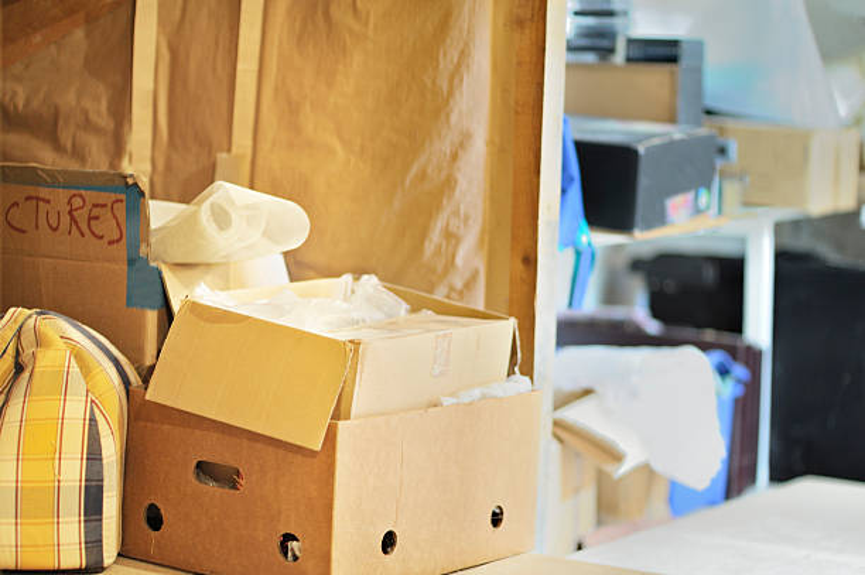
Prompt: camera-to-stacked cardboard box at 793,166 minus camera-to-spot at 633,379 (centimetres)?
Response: Around 60 centimeters

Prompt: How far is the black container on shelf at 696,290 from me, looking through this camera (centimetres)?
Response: Around 447 centimeters

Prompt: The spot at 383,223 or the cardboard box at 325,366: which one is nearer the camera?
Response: The cardboard box at 325,366

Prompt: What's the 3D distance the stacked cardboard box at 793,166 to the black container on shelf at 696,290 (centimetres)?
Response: Around 76 centimeters

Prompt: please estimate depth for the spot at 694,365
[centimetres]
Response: Around 317 centimeters

